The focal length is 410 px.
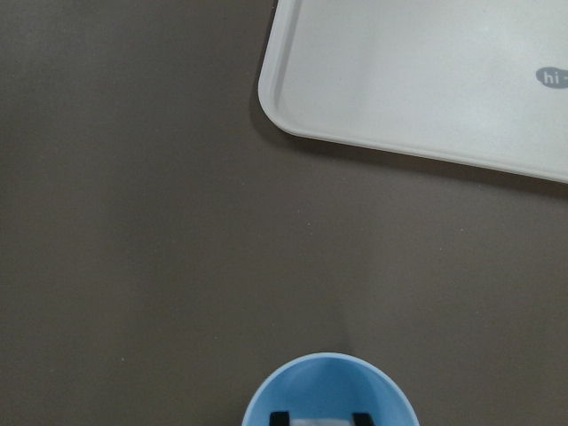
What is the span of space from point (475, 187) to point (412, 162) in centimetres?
4.4

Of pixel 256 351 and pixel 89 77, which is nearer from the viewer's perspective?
pixel 256 351

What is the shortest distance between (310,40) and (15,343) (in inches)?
11.27

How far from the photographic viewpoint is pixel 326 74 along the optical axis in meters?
0.29

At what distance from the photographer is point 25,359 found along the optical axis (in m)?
0.26

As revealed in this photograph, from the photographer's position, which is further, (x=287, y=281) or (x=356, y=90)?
(x=356, y=90)

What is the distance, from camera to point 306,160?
11.05 inches

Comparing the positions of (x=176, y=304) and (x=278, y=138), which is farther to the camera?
(x=278, y=138)

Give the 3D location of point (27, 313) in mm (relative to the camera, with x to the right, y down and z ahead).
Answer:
(-168, 67, 267)

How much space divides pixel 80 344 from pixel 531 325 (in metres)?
0.28

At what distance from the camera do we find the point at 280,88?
0.954ft

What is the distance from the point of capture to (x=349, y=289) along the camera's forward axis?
26.1 cm

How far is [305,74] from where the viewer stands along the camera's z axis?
11.52 inches

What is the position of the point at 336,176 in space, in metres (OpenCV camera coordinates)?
(0.035, -0.024, 0.277)

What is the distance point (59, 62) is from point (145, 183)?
4.66 inches

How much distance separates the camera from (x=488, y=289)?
25.8cm

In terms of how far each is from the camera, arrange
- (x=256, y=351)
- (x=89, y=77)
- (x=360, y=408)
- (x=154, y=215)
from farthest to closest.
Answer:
(x=89, y=77), (x=154, y=215), (x=256, y=351), (x=360, y=408)

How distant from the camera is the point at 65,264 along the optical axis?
273 mm

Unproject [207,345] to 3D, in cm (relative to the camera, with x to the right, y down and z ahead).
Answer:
(-4.9, 8.4, 25.8)

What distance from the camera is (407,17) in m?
0.30

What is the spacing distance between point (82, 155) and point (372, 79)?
0.21m

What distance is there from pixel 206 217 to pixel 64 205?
3.90 inches

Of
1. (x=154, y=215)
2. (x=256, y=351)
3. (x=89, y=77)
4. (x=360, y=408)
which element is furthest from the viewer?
(x=89, y=77)
